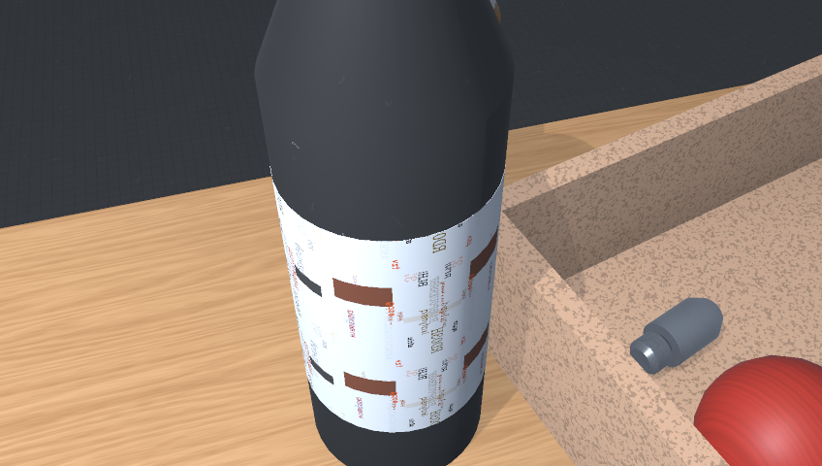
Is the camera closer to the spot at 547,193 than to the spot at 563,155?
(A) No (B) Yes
B

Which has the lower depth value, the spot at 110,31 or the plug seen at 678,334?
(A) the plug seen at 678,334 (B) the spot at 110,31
A

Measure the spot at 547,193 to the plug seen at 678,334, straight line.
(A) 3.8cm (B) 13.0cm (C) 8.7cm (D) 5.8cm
C

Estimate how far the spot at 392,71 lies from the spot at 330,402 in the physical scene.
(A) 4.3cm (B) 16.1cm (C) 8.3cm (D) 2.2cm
B

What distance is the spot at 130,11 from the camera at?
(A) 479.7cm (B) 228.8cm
B

